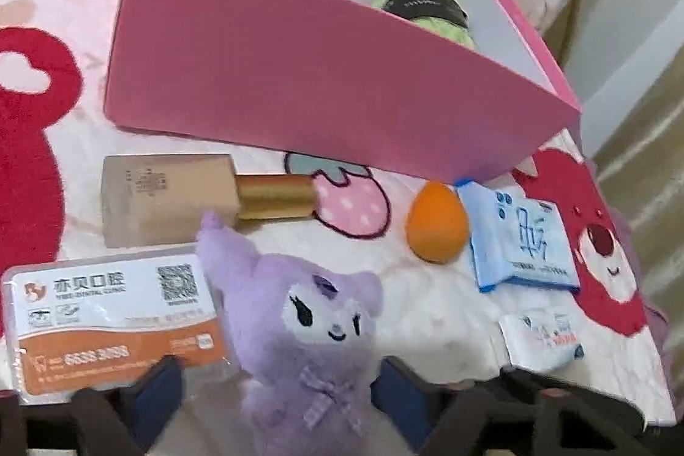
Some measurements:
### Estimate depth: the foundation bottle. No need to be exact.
0.20 m

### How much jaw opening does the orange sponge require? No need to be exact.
0.04 m

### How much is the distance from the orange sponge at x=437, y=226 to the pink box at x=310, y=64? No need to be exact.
0.12 m

